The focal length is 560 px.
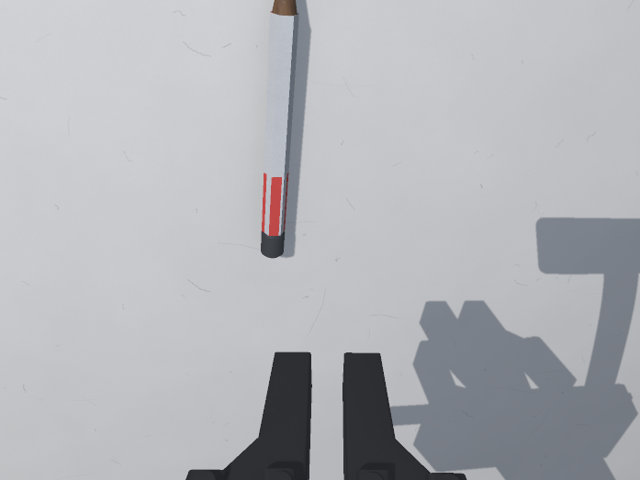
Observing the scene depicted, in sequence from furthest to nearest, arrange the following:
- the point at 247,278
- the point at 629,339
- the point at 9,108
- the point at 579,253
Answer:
the point at 629,339
the point at 579,253
the point at 247,278
the point at 9,108

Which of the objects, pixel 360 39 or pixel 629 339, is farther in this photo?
pixel 629 339

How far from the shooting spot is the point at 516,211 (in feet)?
0.832

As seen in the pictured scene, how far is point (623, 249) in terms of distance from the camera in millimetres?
282

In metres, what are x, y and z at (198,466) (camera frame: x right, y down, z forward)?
(-0.068, 0.127, 0.312)

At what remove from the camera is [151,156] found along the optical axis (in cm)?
20.4

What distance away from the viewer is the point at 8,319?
23.2 centimetres

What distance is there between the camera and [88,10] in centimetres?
17.3

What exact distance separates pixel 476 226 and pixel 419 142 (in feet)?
0.179

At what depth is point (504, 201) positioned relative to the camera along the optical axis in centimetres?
24.9

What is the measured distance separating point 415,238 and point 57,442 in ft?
0.671

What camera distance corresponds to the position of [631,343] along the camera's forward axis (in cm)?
32.8

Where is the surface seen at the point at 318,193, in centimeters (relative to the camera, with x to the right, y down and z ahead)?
(-0.1, -1.9, 22.7)

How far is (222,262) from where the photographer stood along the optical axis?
0.237 metres

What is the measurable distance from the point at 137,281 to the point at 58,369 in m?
0.062

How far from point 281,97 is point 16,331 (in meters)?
0.152

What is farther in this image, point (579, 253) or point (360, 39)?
point (579, 253)
